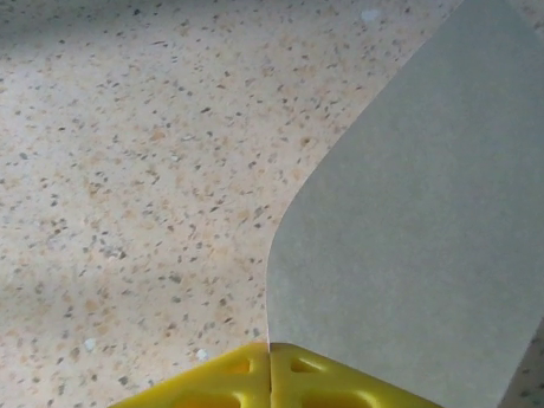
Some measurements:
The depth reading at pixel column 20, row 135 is 20.5 centimeters.
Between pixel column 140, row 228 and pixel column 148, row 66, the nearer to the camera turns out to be pixel column 140, row 228.
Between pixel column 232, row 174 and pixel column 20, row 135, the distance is 9.9 centimeters.
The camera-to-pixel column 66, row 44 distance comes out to 22.6 centimeters.
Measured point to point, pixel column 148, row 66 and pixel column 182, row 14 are 3.6 centimeters apart.
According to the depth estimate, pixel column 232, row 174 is 19.4 centimeters from the camera.
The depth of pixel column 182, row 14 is 23.2 centimeters.
